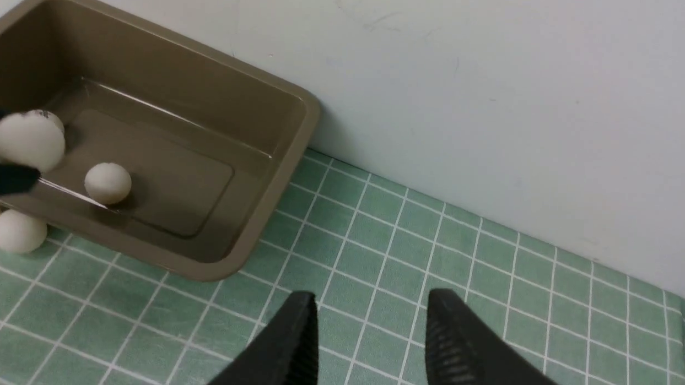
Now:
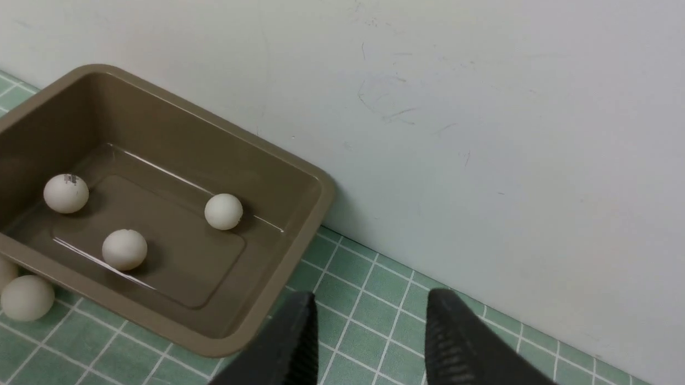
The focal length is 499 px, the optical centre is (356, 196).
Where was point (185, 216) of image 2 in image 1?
[169, 147]
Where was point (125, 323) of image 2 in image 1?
[118, 255]
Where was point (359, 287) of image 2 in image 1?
[353, 208]
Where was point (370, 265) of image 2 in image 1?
[363, 186]
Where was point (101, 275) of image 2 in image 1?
[87, 210]
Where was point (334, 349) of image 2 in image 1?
[331, 268]
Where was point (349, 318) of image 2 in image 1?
[345, 238]
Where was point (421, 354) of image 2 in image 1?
[418, 268]
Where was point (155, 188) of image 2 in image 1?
[134, 120]
